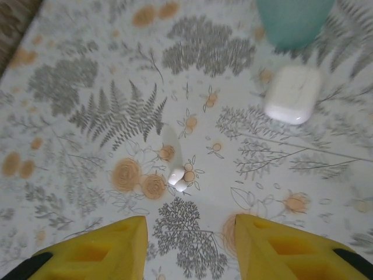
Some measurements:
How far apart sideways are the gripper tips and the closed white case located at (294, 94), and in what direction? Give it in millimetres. right: 97 millimetres
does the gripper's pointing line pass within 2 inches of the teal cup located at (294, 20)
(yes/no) no
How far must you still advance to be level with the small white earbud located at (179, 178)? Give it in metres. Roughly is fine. approximately 0.12 metres
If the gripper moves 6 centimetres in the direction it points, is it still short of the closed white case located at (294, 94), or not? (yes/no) yes
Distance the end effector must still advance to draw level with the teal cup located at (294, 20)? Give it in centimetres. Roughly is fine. approximately 15 centimetres
